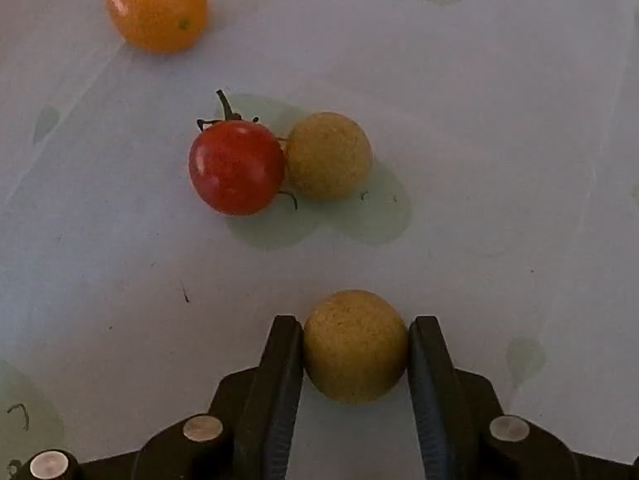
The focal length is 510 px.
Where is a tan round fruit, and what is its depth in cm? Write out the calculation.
Pixel: (353, 329)
Endpoints: (355, 289), (355, 403)
Apparent size = 403 - 289 = 114 px
True size: about 2.7 cm
Distance = focal length * true size / apparent size = 510 * 2.7 / 114 = 12.1 cm
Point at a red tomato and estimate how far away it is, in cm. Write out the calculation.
Pixel: (238, 164)
Endpoints: (236, 118), (236, 215)
Apparent size = 215 - 118 = 97 px
True size: about 2.5 cm
Distance = focal length * true size / apparent size = 510 * 2.5 / 97 = 13.1 cm
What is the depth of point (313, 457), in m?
0.12
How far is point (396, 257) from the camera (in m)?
0.14
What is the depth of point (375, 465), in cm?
11.4
